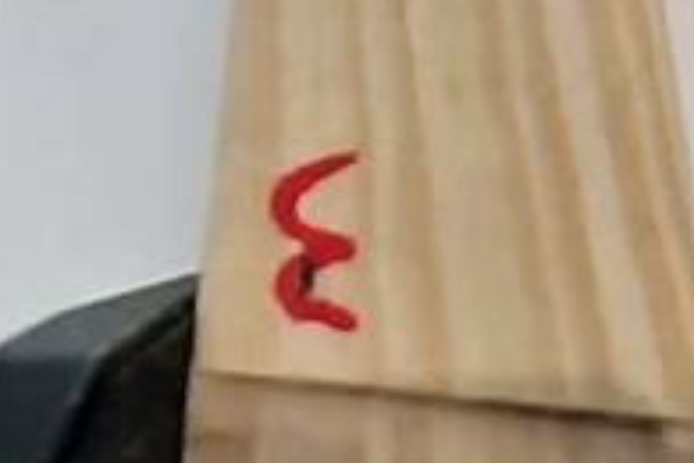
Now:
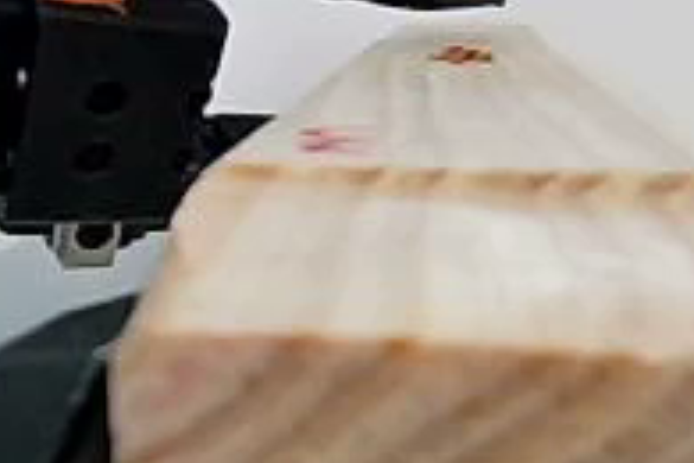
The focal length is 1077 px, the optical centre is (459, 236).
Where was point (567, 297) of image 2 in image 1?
moved
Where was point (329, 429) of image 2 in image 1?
moved
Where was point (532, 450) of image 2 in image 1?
moved
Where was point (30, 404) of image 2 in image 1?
on the gripper
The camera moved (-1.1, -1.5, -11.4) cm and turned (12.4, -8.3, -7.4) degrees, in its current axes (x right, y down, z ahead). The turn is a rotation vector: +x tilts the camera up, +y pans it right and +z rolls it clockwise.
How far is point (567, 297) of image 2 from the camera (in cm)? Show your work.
Match in image 1: it moved, so can't triangulate
Estimated depth ≈ 6.7 cm
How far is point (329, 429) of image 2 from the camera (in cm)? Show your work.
Match in image 1: it moved, so can't triangulate
Estimated depth ≈ 6.5 cm
